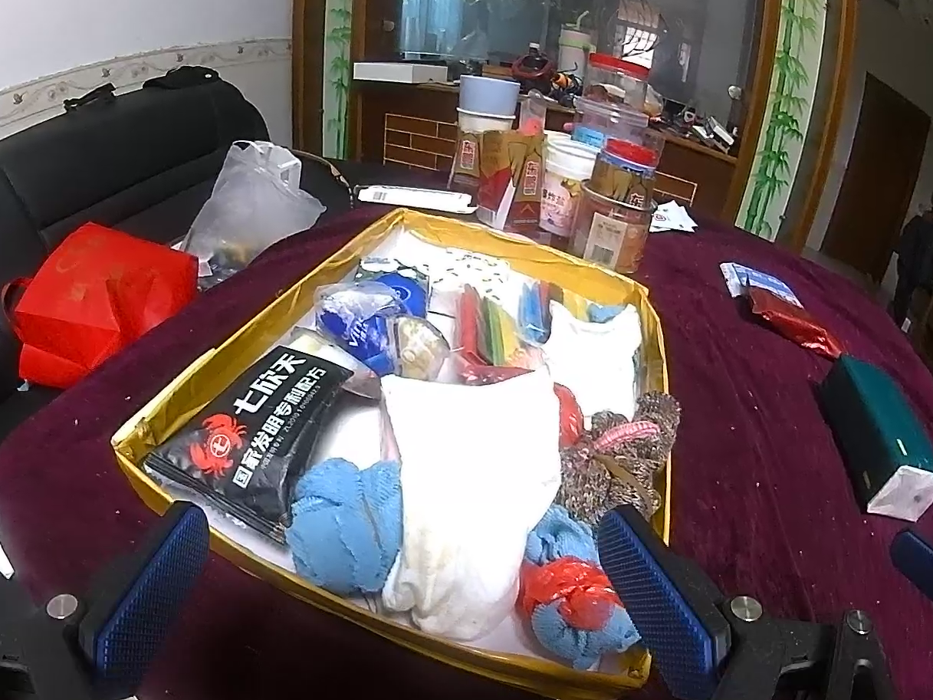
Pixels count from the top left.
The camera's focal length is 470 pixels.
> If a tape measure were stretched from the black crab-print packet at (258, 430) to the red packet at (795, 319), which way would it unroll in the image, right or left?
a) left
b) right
b
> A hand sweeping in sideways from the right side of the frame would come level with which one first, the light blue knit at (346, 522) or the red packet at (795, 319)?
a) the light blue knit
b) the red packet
b
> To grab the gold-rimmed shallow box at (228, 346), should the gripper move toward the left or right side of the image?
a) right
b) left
b
